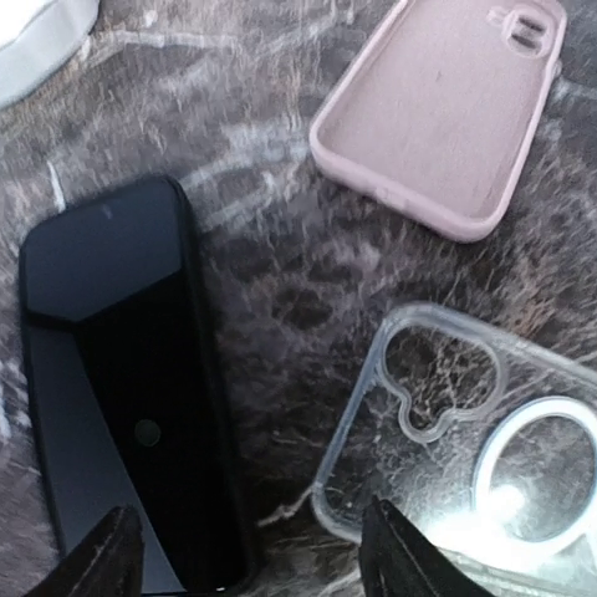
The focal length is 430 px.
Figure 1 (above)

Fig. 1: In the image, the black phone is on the left.
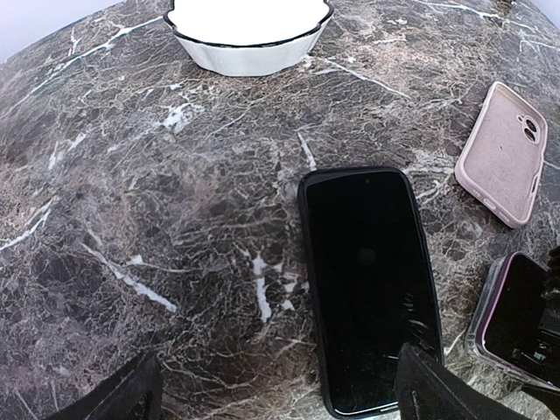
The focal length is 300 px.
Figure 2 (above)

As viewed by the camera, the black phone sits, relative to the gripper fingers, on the right.
